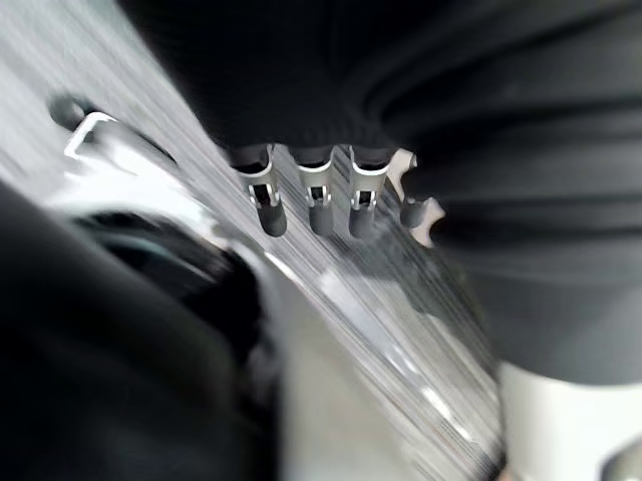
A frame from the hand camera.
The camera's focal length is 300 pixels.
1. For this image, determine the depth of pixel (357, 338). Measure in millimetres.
Approximately 626 millimetres.
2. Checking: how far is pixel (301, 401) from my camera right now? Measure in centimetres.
I'd estimate 12.5 centimetres.
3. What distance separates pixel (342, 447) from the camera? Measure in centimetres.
Somewhere near 12.5 centimetres.
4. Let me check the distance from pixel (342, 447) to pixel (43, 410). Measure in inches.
4.0 inches or so.
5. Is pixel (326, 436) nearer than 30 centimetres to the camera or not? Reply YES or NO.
YES
